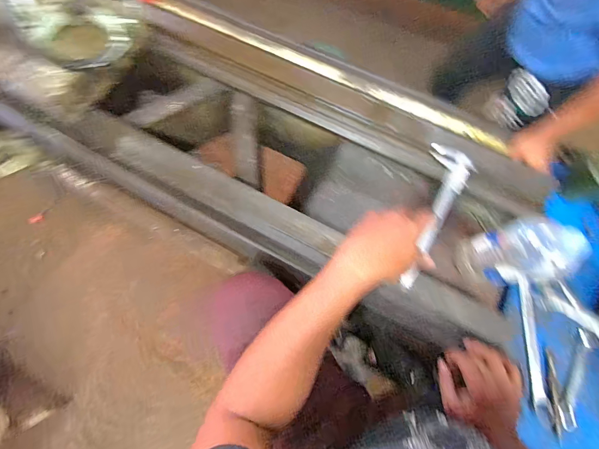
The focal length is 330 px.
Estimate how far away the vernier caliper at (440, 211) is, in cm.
62.9
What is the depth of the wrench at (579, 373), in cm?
65.4
